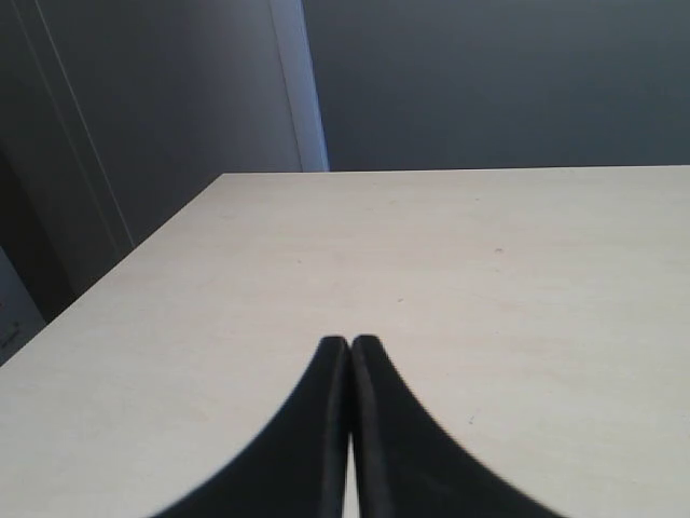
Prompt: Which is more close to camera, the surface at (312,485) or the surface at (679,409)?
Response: the surface at (312,485)

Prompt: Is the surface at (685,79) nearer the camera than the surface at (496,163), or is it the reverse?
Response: the surface at (685,79)

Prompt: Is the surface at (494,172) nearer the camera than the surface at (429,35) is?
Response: yes

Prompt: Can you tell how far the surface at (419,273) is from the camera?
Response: approximately 499 mm

